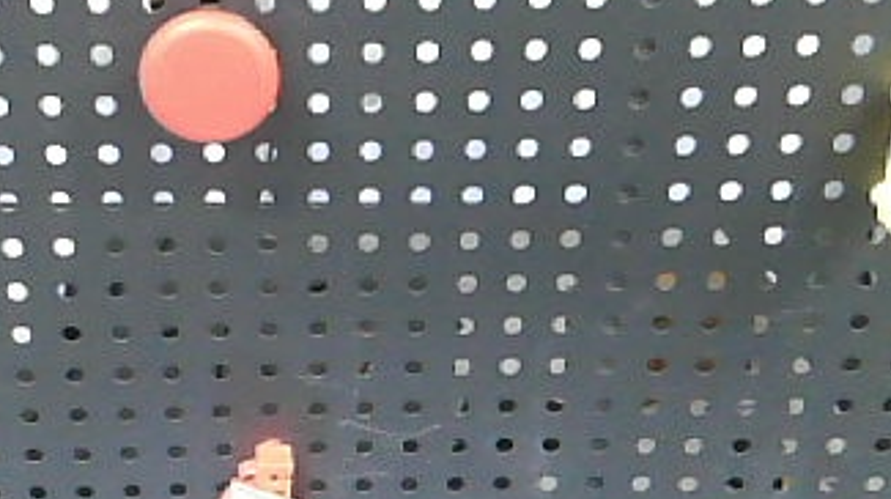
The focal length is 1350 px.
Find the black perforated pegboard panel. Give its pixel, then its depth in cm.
(53, 198), 41.0 cm
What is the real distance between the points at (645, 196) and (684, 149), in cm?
1.8
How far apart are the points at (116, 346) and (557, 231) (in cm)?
14.5
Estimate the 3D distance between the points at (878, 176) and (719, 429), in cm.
10.1
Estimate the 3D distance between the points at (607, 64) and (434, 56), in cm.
5.1
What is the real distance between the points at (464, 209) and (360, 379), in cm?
6.9
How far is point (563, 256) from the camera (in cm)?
42.4
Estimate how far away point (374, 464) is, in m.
0.458
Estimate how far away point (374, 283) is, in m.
0.428
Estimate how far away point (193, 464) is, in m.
0.457
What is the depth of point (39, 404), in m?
0.442
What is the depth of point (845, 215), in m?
0.424
